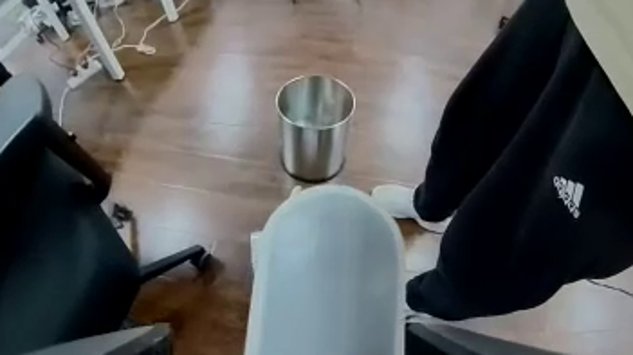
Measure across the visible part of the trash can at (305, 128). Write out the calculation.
Actual span ≈ 19.4 cm
Endpoints: (280, 128), (347, 128)
Apparent span = 347 − 280 = 67 px
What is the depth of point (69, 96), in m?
1.340
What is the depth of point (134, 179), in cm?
102.7
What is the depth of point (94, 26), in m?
1.052
